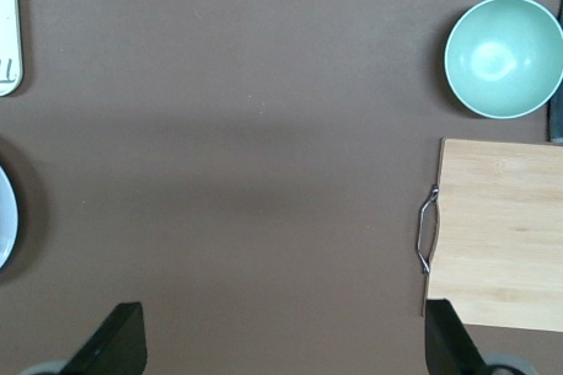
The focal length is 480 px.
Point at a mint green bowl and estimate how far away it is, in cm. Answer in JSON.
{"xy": [507, 53], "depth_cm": 55.7}
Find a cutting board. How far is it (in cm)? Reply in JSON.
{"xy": [531, 248], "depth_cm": 58.9}
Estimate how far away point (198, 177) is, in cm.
60.3
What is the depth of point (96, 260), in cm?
62.4
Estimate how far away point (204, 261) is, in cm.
61.7
